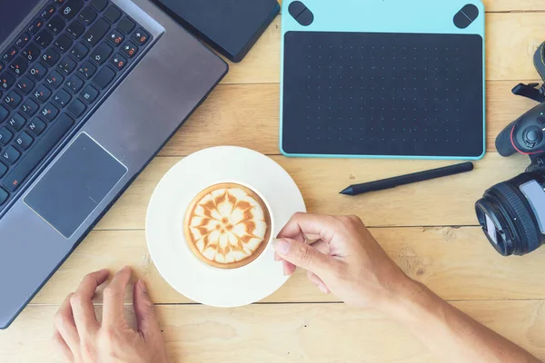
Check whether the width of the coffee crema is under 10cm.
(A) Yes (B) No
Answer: A
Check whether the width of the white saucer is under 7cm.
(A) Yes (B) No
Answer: B
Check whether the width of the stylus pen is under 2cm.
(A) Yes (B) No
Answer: A
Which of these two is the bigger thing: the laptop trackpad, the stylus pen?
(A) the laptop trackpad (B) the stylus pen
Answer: B
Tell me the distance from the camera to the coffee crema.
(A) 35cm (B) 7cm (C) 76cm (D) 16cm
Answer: C
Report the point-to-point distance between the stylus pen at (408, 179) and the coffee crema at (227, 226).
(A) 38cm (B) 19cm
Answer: B
